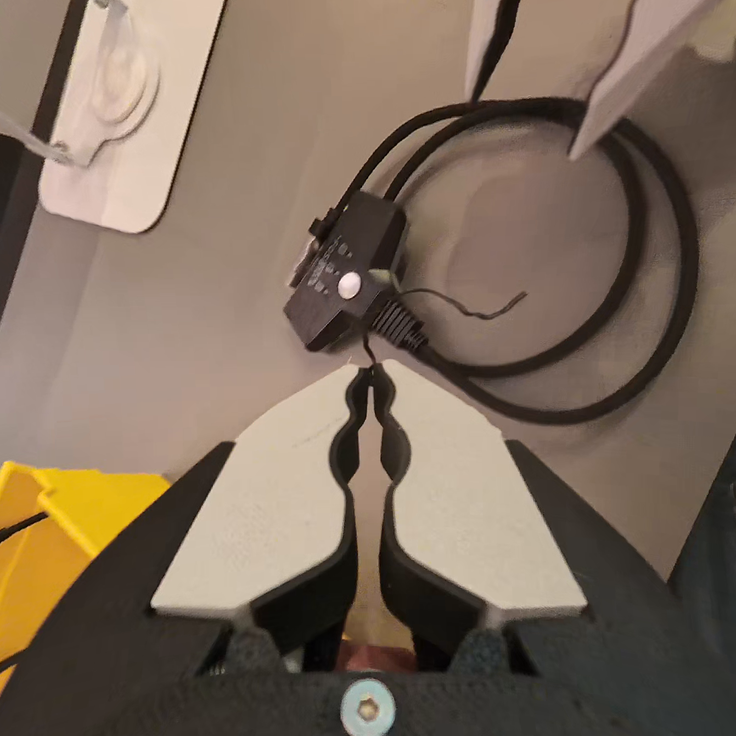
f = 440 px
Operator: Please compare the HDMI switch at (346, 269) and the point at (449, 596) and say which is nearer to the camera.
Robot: The point at (449, 596) is closer.
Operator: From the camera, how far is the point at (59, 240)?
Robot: It's 421mm away.
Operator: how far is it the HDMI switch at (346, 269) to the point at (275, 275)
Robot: Just about 76mm.
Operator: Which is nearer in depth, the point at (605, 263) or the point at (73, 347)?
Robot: The point at (605, 263), I think.
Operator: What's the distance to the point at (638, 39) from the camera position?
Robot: Around 153mm.
